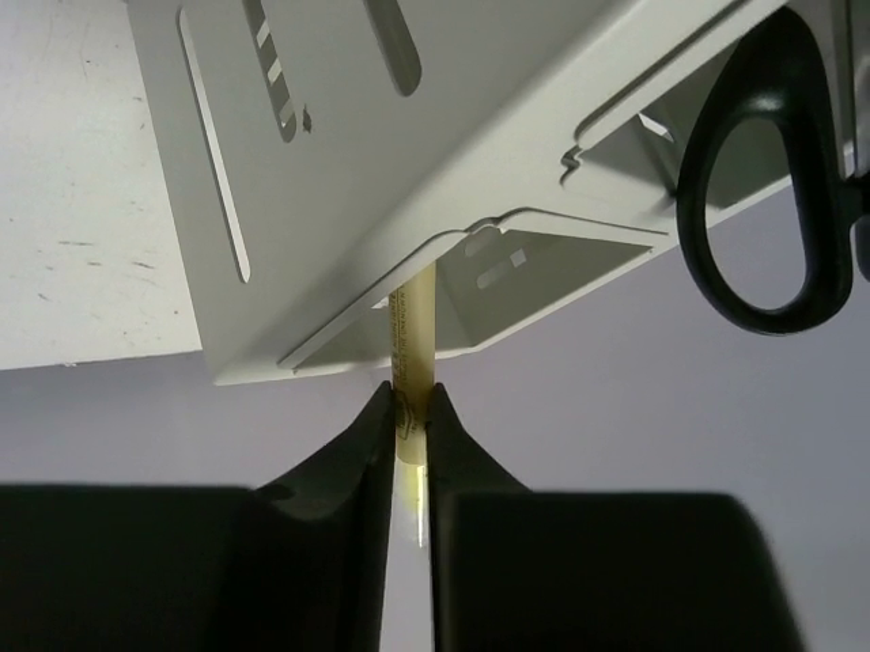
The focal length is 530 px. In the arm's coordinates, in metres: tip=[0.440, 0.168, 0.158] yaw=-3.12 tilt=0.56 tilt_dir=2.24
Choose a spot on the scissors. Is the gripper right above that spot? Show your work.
Scissors: pixel (695, 216)
Where the gripper would land: (393, 340)
Error right in the image: about 0.065 m
Error up in the image: about 0.052 m
Image right, in the arm's axes = (cos(yaw), sin(yaw)) = (cos(-3.12), sin(-3.12)) = (-1.000, -0.022)
Image up, in the arm's axes = (-sin(yaw), cos(yaw)) = (0.022, -1.000)
Move = error right * image right + error up * image up = 0.065 * (-1.000, -0.022) + 0.052 * (0.022, -1.000) = (-0.064, -0.053) m
Target = tip + move = (0.440, 0.168) + (-0.064, -0.053) = (0.376, 0.115) m
Distance to move = sqrt((-0.064)^2 + (-0.053)^2) = 0.083 m
Lined up (within 0.02 m)? 0.083 >= 0.02, so no
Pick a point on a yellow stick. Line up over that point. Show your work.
Yellow stick: pixel (412, 340)
Where the gripper would land: (393, 340)
Error right in the image: about 0.004 m
Error up in the image: about 0.027 m
Image right, in the arm's axes = (cos(yaw), sin(yaw)) = (cos(-3.12), sin(-3.12)) = (-1.000, -0.022)
Image up, in the arm's axes = (-sin(yaw), cos(yaw)) = (0.022, -1.000)
Move = error right * image right + error up * image up = 0.004 * (-1.000, -0.022) + 0.027 * (0.022, -1.000) = (-0.003, -0.027) m
Target = tip + move = (0.440, 0.168) + (-0.003, -0.027) = (0.437, 0.141) m
Distance to move = sqrt((-0.003)^2 + (-0.027)^2) = 0.027 m
Lined up to begin with (within 0.02 m)? 0.027 >= 0.02, so no
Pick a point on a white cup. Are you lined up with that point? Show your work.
White cup: pixel (311, 165)
Where the gripper would land: (393, 340)
Error right in the image: about -0.004 m
Error up in the image: about 0.059 m
Image right, in the arm's axes = (cos(yaw), sin(yaw)) = (cos(-3.12), sin(-3.12)) = (-1.000, -0.022)
Image up, in the arm's axes = (-sin(yaw), cos(yaw)) = (0.022, -1.000)
Move = error right * image right + error up * image up = -0.004 * (-1.000, -0.022) + 0.059 * (0.022, -1.000) = (0.005, -0.059) m
Target = tip + move = (0.440, 0.168) + (0.005, -0.059) = (0.445, 0.109) m
Distance to move = sqrt(0.005^2 + (-0.059)^2) = 0.059 m
Lined up (within 0.02 m)? 0.059 >= 0.02, so no
